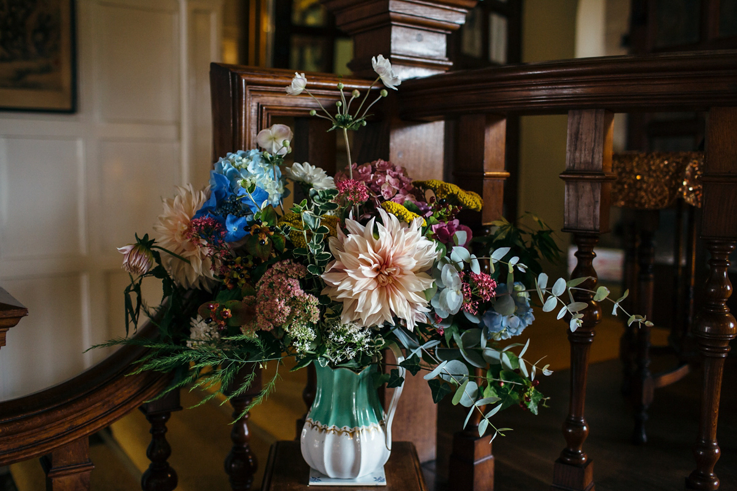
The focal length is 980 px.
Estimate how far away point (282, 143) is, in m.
1.547
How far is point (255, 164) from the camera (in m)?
1.527
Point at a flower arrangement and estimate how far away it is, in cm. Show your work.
Pixel: (343, 276)
Opposite edges: (126, 247), (645, 320)
Apparent size = √((645 − 126)² + (320 − 247)²) = 524 px
Physical size ≈ 81.0 cm
Distance = focal length × physical size / apparent size = 980 × 81.0 / 524 = 151.5 cm
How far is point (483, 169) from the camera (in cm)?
172.4
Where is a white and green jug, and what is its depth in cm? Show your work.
Pixel: (347, 425)
Opposite edges: (343, 478), (351, 370)
Apparent size = √((351 − 343)² + (478 − 370)²) = 108 px
Physical size ≈ 17.6 cm
Distance = focal length × physical size / apparent size = 980 × 17.6 / 108 = 159.7 cm
